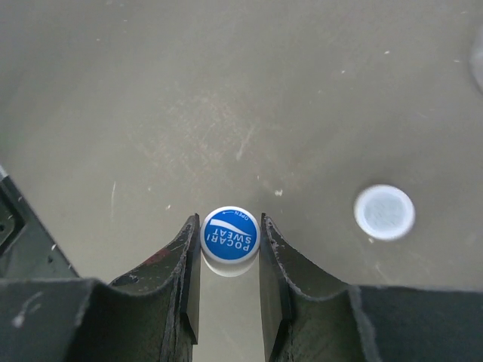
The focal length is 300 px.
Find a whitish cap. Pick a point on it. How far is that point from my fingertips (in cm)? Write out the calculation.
Where the fingertips would meet: pixel (233, 223), depth ≈ 14.9 cm
Whitish cap: pixel (386, 212), depth ≈ 17.5 cm
Forward = object depth - fingertip depth = 17.5 - 14.9 = 2.6 cm
Right of the fingertips ≈ 9.0 cm
Down from the fingertips ≈ -0.3 cm
Total distance = √(forward² + right² + down²) = √(2.6² + 9.0² + (-0.3)²) = 9.4 cm
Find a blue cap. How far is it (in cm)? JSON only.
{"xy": [231, 234], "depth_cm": 13.3}
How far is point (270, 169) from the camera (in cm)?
20.2
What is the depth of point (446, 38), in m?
0.175
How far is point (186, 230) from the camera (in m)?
0.120
